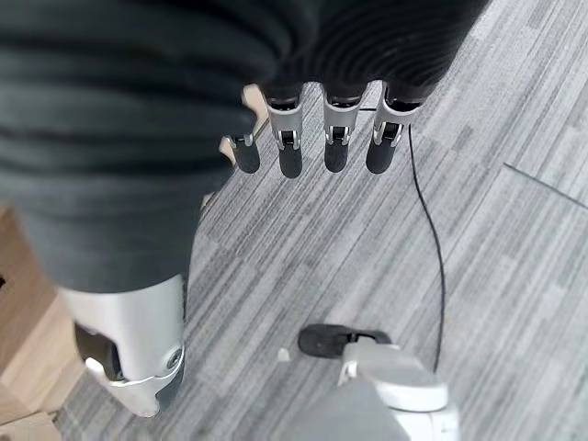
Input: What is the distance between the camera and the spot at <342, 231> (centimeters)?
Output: 59.9 cm
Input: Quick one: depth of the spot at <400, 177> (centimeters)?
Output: 60.5 cm
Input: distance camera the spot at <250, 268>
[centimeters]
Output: 60.4 cm
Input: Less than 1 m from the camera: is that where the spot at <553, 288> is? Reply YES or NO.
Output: YES
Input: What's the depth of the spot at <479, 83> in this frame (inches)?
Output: 24.4 in
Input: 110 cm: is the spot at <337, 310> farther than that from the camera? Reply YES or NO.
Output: NO
